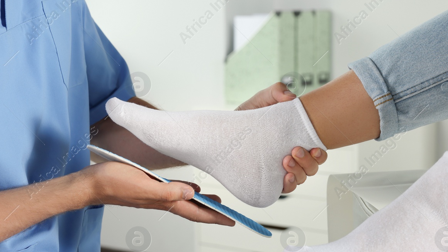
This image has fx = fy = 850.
- camera depth of the orthopedic insole: 37 in
- the orthopedic insole overall length: 9 in
- the white sock @ 410,228 camera depth: 34 in
